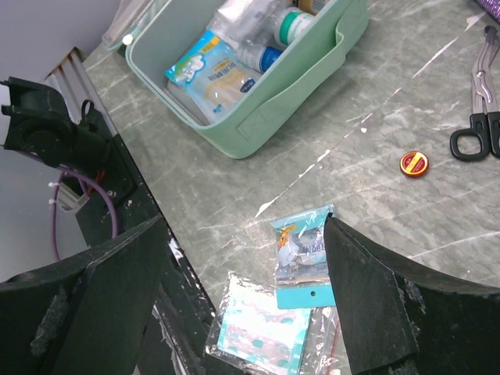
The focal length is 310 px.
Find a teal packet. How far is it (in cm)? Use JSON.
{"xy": [302, 279], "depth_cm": 31.0}
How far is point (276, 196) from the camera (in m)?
0.35
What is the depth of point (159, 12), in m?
0.41
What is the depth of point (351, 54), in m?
0.37
